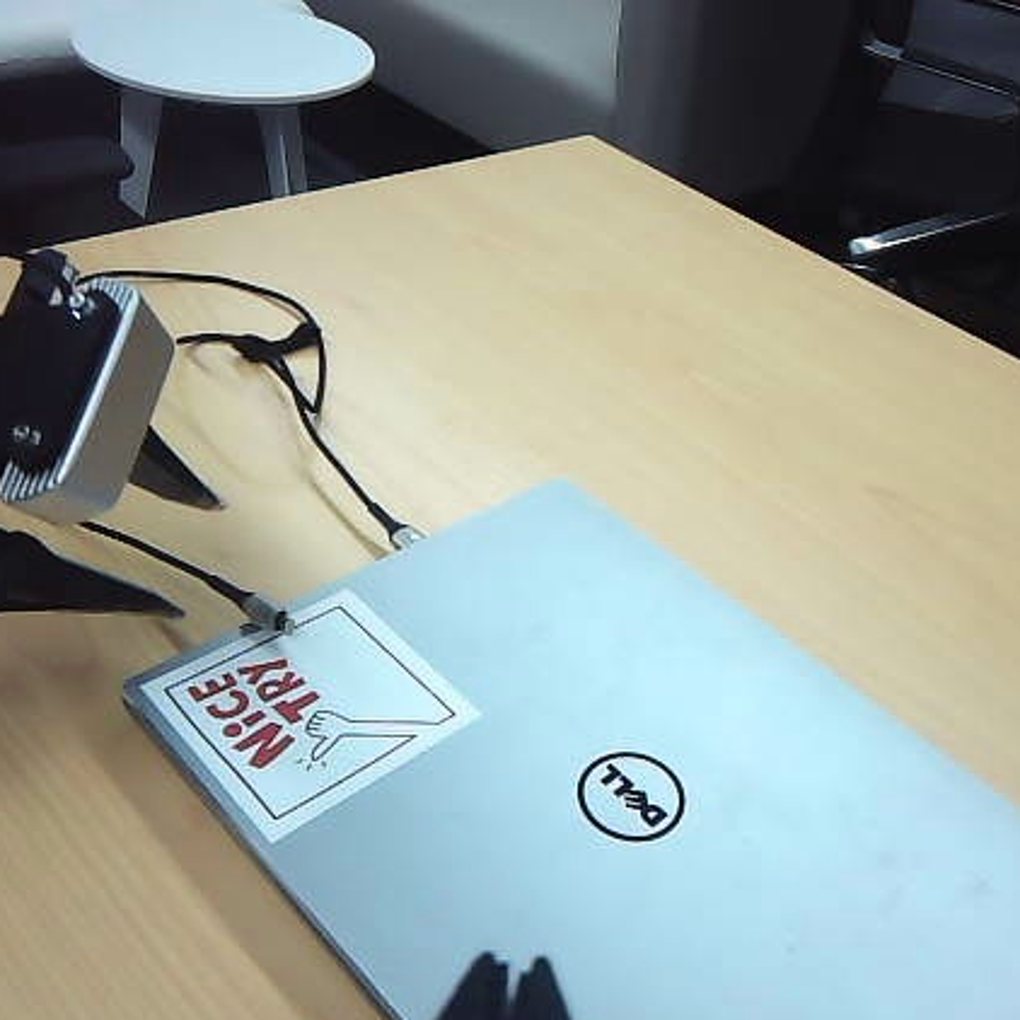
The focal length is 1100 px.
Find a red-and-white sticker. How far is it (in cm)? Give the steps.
Position in the image: (298, 719)
Endpoints: (204, 765), (408, 645)
Span in pixels = sqrt((408 - 204)^2 + (765 - 645)^2) = 237 px
Physical span: about 9.0 cm
Distance from the camera = focal length * physical span / span in pixels = 1100 * 9.0 / 237 = 41.8 cm
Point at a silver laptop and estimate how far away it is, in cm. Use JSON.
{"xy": [523, 743], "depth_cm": 41.8}
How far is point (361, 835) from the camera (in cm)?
37.8
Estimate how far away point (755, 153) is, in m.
2.345
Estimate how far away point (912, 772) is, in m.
0.435
